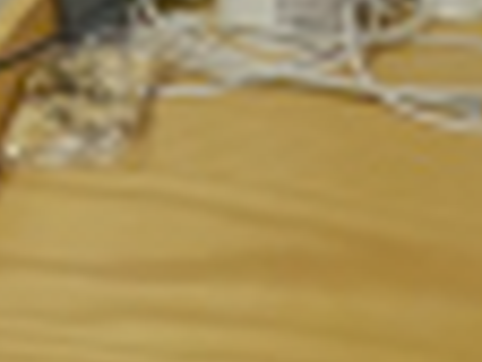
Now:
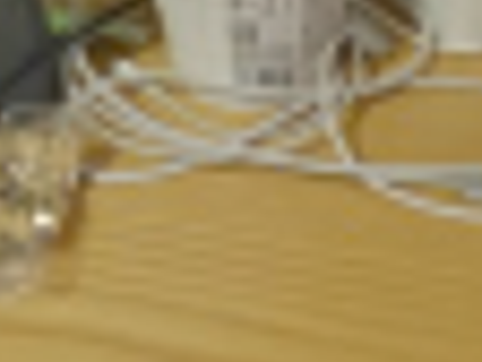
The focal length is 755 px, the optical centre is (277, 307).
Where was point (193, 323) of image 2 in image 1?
[246, 189]
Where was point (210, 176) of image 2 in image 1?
[254, 94]
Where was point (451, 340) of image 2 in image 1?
[452, 206]
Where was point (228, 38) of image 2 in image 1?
out of view
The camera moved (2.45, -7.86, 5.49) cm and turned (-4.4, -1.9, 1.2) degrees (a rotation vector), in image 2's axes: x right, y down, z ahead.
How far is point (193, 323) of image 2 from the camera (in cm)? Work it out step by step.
Match in image 1: (246, 189)
Lens distortion: small
Without the rotation = (246, 189) rotated by (4.4, 1.9, -1.2) degrees = (268, 129)
Parallax in y = 129 - 323 = -194 px
Pixels from centre = 129 - 307 = -178 px
Depth = (focal length * move down - pixels from centre * move ahead) / parallax = (755 * (-7.86) - (-178) * 5.49) / (-194) = (-5934.3 - (-977.22)) / (-194) = -4957.08 / (-194) = 25.6 cm
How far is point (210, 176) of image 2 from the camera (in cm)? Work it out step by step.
Match in image 1: (254, 94)
Lens distortion: too large to triangulate
Estimated depth ~ 29.2 cm
